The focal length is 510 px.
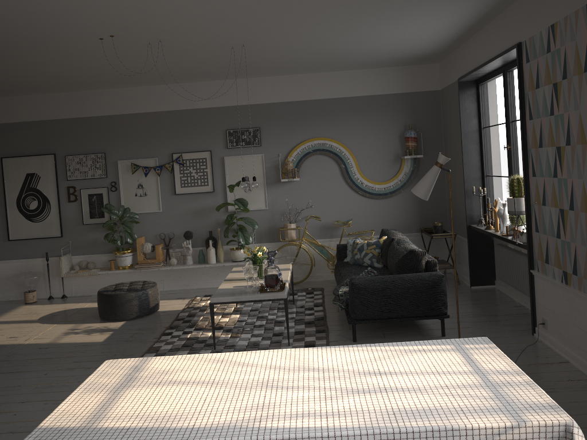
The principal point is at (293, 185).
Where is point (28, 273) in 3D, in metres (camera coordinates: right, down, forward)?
(-3.76, 1.25, 7.20)

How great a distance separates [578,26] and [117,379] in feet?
11.9

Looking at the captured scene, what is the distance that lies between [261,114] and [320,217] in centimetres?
173

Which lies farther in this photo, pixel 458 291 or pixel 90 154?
pixel 90 154

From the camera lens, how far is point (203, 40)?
200 inches

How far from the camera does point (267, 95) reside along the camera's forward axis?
7.32 metres

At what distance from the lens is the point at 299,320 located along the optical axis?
5.48m

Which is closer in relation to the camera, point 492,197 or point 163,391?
point 163,391

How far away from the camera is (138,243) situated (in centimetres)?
720

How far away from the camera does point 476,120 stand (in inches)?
247

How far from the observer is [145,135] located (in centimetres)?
740

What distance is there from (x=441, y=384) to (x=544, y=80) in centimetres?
305

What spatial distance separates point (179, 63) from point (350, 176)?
111 inches

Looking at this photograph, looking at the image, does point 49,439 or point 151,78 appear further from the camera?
point 151,78

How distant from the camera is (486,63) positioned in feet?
17.3

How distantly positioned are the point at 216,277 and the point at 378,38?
4083 millimetres

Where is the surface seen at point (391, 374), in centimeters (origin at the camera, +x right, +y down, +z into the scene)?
(40, 78, 209)

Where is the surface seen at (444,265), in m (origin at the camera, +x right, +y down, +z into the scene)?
(1.99, 1.06, 6.69)

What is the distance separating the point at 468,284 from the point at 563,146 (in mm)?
3054

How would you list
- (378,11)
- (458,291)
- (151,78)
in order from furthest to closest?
(151,78), (458,291), (378,11)

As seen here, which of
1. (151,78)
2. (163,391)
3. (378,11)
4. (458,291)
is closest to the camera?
(163,391)

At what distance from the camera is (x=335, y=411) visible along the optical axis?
1.81m

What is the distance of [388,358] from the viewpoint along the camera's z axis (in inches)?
89.2
